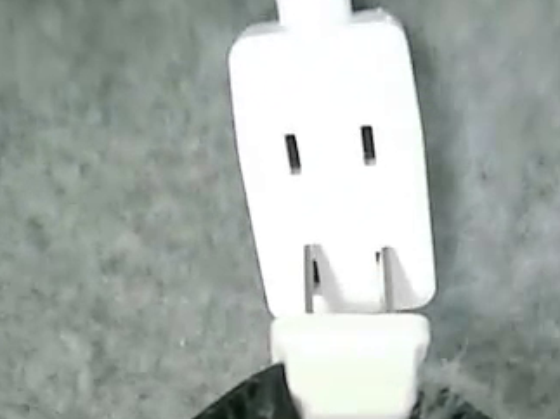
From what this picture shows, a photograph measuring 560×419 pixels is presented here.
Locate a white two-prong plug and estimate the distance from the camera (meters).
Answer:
(347, 373), 0.119 meters

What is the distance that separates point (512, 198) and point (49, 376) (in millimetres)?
101

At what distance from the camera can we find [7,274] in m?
0.16

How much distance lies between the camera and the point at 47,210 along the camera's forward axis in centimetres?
15.5

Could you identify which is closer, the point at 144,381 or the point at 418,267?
the point at 418,267

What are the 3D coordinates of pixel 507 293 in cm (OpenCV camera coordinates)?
(4.6, 1.7, 15.4)

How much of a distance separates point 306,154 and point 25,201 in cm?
5.6

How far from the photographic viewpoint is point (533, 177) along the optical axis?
145 millimetres

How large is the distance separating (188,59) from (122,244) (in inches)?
1.51

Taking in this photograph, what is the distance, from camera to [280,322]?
0.12 metres

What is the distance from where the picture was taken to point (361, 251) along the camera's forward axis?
0.443 ft

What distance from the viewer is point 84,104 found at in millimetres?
148

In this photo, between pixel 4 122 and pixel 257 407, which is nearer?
pixel 257 407

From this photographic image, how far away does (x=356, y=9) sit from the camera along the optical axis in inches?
5.44

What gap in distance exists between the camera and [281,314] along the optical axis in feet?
0.46

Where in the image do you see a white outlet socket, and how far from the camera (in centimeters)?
(332, 189), 13.3 centimeters

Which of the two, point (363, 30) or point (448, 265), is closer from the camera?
point (363, 30)

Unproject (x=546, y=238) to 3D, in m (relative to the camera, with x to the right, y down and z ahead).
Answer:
(0.053, 0.005, 0.149)
